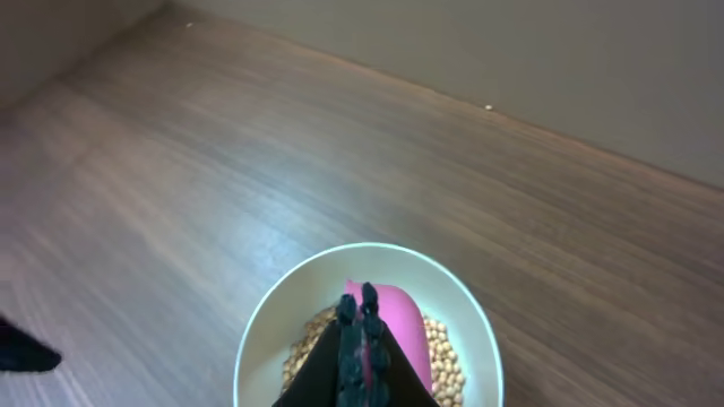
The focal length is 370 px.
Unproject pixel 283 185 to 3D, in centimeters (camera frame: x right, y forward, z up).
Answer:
(-9.1, 44.9, 2.0)

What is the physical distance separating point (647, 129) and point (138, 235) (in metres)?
0.570

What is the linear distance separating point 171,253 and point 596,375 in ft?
1.426

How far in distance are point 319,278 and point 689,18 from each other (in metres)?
0.344

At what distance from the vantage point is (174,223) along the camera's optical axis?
17.53 inches

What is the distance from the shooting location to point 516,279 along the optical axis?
342mm

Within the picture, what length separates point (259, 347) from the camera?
0.851 ft

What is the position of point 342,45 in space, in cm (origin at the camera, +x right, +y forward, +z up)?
(-2.4, 54.5, 23.3)

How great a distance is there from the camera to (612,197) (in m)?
0.371

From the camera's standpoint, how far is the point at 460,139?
44.2cm

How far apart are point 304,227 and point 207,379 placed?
174mm

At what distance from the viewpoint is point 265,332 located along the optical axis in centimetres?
26.4

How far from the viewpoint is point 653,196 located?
0.364 meters

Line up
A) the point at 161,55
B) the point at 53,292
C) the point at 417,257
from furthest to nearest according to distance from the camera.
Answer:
the point at 161,55
the point at 53,292
the point at 417,257

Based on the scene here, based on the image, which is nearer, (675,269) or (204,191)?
(675,269)

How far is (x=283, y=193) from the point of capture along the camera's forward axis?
0.442m

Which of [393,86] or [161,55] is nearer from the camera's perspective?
[393,86]

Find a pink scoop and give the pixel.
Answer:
(395, 328)
